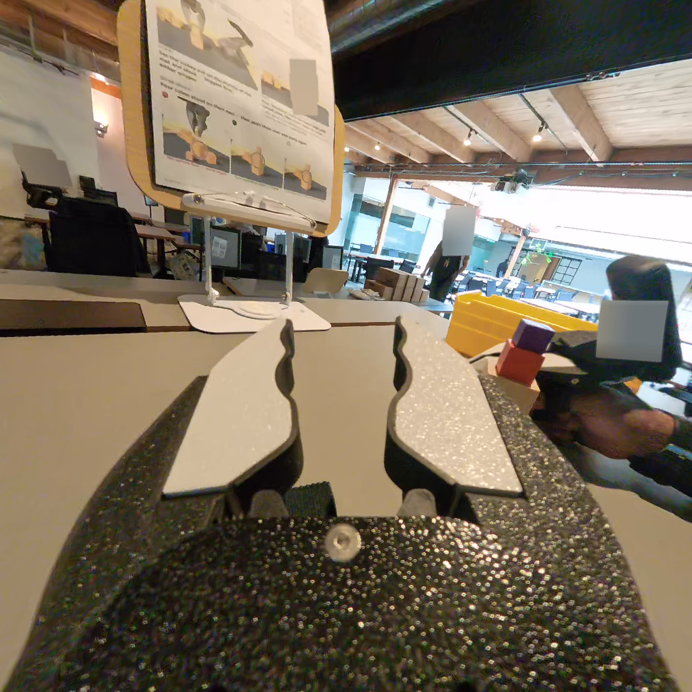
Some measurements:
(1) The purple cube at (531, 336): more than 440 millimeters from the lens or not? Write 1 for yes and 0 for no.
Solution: 0
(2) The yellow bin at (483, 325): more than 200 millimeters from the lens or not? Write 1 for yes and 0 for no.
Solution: 1
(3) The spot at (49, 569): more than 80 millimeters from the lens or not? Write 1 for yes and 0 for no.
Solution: 1
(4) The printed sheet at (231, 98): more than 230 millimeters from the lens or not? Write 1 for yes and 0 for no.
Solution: 1
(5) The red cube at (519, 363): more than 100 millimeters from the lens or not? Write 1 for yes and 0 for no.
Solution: 1
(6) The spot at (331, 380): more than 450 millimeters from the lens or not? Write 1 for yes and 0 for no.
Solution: 0
